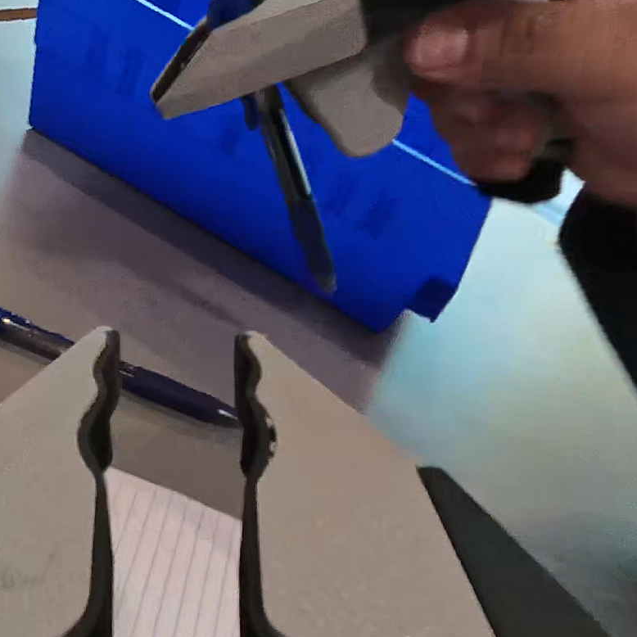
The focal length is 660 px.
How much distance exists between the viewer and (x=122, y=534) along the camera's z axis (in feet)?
0.696

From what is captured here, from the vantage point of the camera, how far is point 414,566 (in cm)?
8.0

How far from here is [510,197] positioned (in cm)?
28.4

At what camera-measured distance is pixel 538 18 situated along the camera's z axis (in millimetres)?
216

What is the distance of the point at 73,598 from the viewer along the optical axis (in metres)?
0.067

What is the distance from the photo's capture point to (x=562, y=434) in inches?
16.73

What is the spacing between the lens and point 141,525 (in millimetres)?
219

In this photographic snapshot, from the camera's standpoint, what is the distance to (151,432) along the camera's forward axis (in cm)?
25.8

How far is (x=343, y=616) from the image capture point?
2.81 inches
